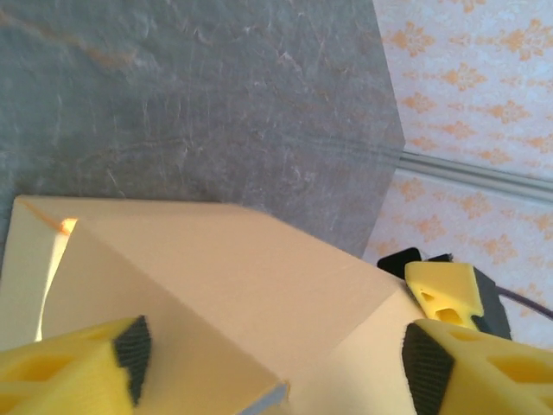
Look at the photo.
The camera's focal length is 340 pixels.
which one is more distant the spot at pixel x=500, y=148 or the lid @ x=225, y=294 the spot at pixel x=500, y=148
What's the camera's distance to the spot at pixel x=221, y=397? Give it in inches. about 3.2 in
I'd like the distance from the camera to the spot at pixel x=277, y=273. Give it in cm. about 14.7 cm
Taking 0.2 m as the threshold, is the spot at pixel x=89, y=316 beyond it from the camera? no
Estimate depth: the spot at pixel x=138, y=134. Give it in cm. about 19.2 cm
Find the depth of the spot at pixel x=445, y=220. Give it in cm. about 68.0 cm
